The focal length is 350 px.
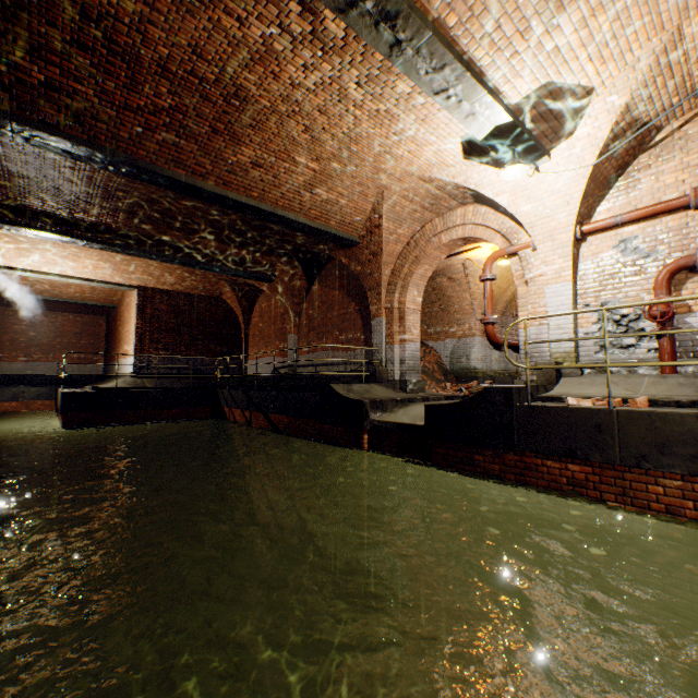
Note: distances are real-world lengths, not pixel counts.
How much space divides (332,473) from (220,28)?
8.36 meters

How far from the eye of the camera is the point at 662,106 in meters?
5.51

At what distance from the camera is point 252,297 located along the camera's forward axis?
56.0 ft

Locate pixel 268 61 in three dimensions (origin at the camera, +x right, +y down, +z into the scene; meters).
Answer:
(-1.10, -3.95, 4.79)

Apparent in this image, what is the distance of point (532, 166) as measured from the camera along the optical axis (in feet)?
21.1

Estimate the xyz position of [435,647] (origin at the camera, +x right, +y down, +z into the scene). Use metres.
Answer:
(1.50, 5.17, 6.05)

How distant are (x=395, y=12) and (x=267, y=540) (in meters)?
11.9

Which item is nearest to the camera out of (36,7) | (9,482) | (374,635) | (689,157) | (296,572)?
(36,7)

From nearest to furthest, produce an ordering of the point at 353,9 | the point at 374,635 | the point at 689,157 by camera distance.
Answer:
the point at 353,9
the point at 689,157
the point at 374,635

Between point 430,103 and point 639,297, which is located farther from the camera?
point 639,297

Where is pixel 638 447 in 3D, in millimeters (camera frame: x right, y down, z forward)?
(3471, 1183, 4184)

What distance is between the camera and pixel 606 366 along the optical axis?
178 inches

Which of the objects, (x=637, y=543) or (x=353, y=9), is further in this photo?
(x=637, y=543)

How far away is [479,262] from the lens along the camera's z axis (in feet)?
40.7

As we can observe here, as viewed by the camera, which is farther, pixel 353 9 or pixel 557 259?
pixel 557 259

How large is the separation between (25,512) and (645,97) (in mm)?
21516

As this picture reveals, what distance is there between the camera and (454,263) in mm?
12508

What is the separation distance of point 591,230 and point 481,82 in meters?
3.61

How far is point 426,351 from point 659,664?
11.6 metres

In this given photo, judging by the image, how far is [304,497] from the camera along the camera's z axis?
9461mm

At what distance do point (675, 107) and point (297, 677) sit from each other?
37.3 feet

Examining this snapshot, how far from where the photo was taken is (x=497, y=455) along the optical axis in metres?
5.53

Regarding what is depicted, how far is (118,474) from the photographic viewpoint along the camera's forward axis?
1224 centimetres
